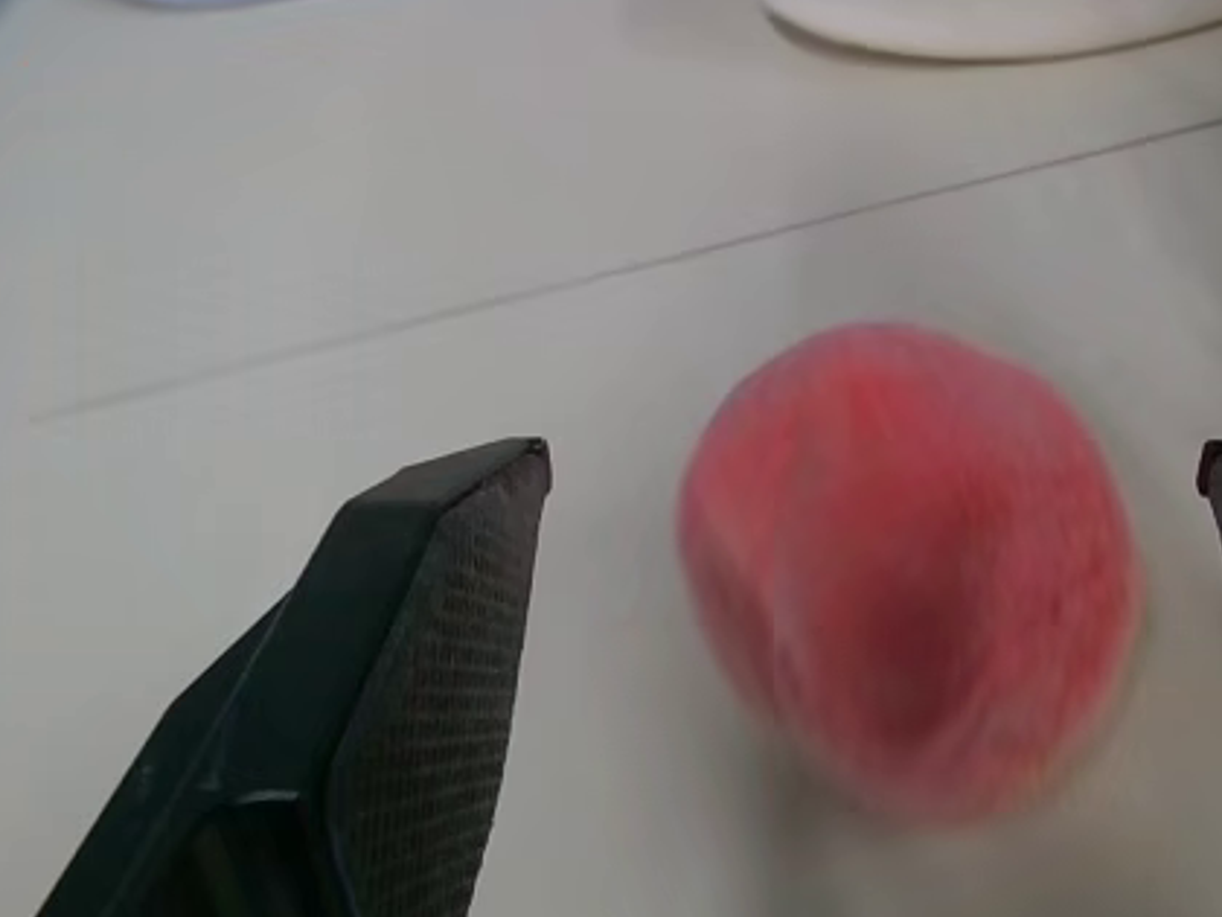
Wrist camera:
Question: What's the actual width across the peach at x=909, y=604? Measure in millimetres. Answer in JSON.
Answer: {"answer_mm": 63}

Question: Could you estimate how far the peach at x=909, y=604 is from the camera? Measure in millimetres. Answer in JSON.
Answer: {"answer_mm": 135}

